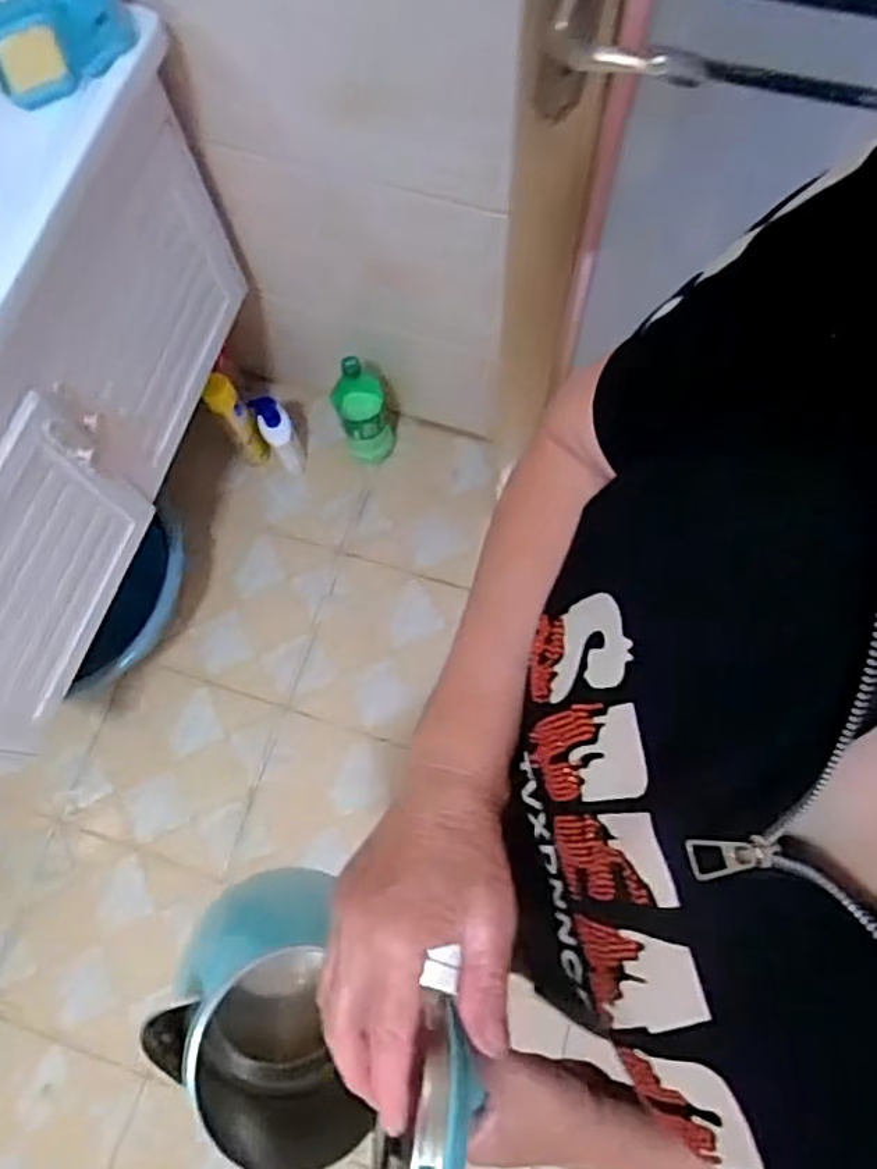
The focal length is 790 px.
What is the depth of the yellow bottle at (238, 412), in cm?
139.9
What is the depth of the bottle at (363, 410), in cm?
139.3
